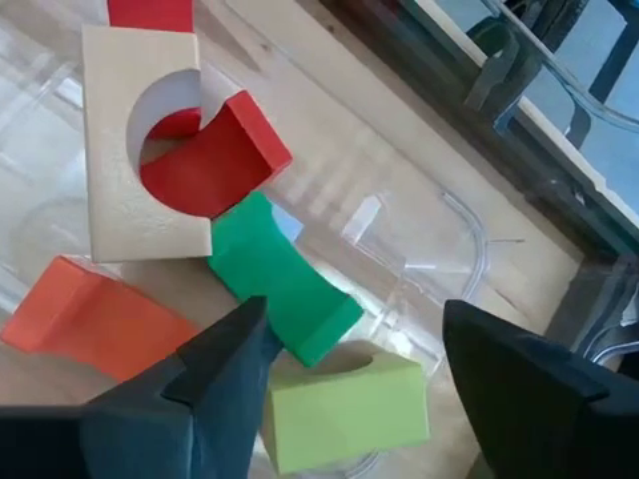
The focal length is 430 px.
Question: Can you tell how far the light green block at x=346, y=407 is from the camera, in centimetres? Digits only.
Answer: 15.4

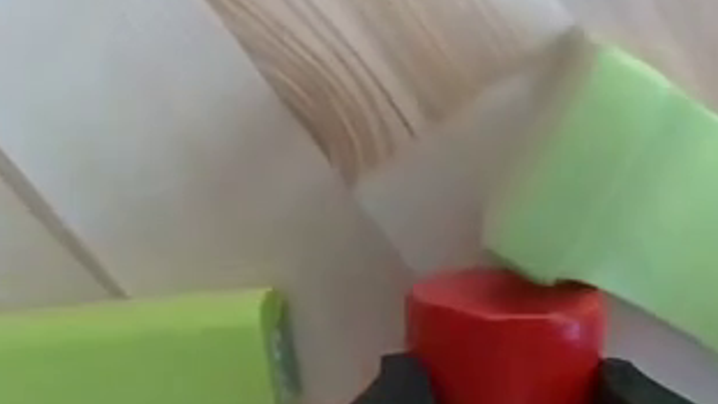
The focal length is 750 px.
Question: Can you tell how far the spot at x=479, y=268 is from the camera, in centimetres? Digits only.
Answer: 10.5

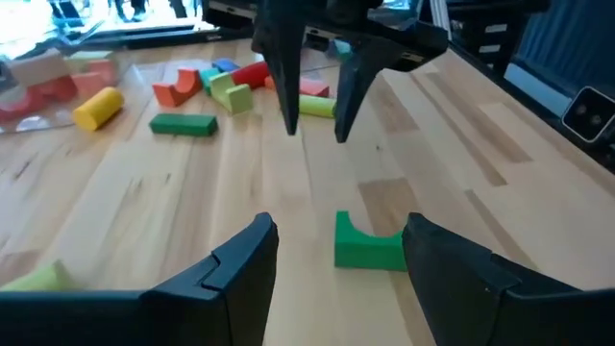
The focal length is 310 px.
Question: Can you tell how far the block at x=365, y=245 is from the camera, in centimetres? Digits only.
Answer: 20.5

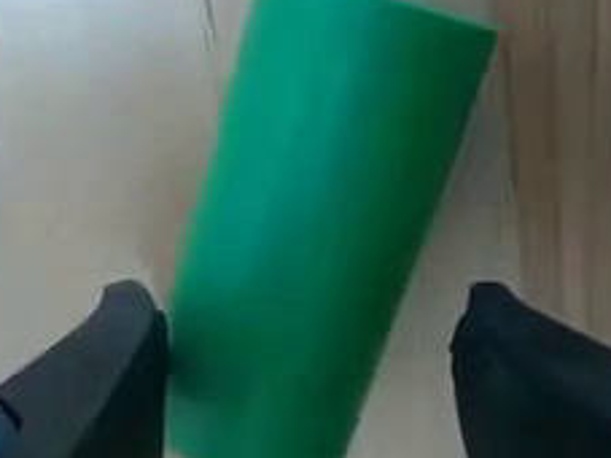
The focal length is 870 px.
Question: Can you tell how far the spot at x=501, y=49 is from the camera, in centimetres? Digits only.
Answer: 12.1

